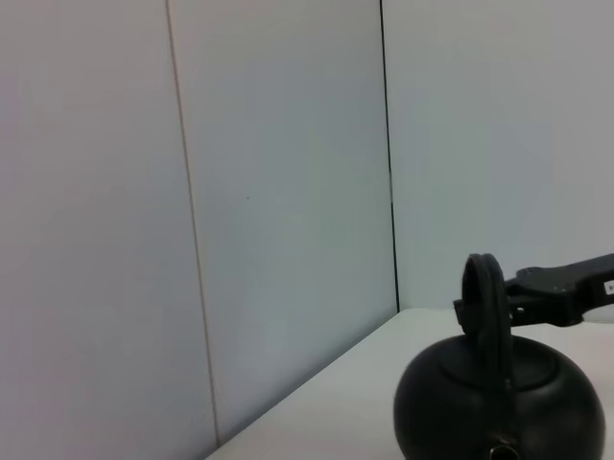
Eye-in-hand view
What's the camera depth reading for pixel column 71, row 383? Reply in plain English. -> I'd say 15.8 inches.
Which one's further back, pixel column 413, row 190 or the teapot @ column 499, row 407? Reply in plain English. -> Pixel column 413, row 190 is deeper.
Can you tell if pixel column 512, row 411 is closer to the camera than the pale panelled wall @ column 241, row 192? Return a boolean. -> true
Is pixel column 202, row 158 farther from the camera than pixel column 484, row 37? Return a boolean. -> false
Kindly provide the distance between the teapot @ column 499, row 407 and the pale panelled wall @ column 241, row 192. Reply in plain English. -> approx 11.7 inches
Compare pixel column 560, row 425 with pixel column 376, row 49: which one is closer to the camera? Reply in plain English. -> Looks like pixel column 560, row 425.
Please determine how far apart pixel column 484, row 37 and pixel column 376, row 49 are. Reply in plain English. -> approx 5.2 inches
